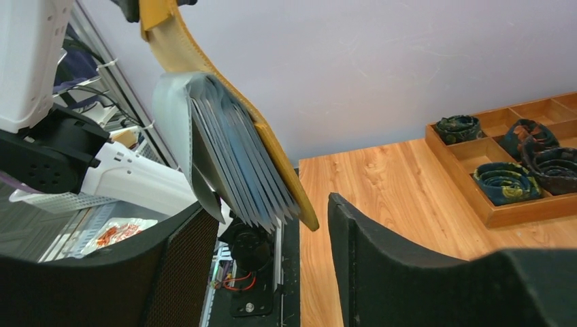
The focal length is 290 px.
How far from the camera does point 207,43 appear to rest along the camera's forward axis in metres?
0.599

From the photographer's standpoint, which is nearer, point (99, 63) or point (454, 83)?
point (99, 63)

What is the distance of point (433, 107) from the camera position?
670mm

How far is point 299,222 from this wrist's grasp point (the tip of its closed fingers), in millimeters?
456

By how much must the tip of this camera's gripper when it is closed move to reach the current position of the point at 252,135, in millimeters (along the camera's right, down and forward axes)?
(-6, -29, -45)

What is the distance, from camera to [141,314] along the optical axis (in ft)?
0.221

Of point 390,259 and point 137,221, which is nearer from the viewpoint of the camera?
point 390,259

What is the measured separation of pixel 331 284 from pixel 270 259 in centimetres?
11.1

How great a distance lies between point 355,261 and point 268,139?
51 mm

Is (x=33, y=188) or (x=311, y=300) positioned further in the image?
(x=311, y=300)

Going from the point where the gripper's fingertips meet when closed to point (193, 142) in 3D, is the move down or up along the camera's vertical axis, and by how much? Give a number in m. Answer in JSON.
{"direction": "up", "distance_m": 0.026}

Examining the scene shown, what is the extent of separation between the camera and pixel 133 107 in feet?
2.175

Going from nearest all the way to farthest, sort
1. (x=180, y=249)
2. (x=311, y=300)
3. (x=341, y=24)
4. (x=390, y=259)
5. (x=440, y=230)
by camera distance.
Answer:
1. (x=390, y=259)
2. (x=180, y=249)
3. (x=311, y=300)
4. (x=440, y=230)
5. (x=341, y=24)

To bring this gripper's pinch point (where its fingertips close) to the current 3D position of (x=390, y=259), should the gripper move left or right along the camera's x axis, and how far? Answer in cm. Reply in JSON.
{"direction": "right", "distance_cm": 3.0}

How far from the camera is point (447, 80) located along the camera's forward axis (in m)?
0.629

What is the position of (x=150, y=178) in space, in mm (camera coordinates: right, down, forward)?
(-178, 21, 383)

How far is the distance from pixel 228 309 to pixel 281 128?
16.31 inches

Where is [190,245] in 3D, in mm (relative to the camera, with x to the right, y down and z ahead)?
(-33, 29, 100)

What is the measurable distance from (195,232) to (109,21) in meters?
0.633

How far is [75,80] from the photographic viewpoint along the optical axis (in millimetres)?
624

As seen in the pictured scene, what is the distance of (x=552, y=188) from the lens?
443mm

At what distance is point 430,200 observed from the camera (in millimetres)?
548

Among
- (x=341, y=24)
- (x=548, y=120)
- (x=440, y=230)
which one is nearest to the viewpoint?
(x=440, y=230)

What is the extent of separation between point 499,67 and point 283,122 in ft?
1.568

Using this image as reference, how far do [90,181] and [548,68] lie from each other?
0.856m

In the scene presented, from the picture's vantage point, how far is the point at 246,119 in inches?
4.04

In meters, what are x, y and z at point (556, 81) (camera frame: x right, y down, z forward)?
(0.580, -0.172, 0.623)
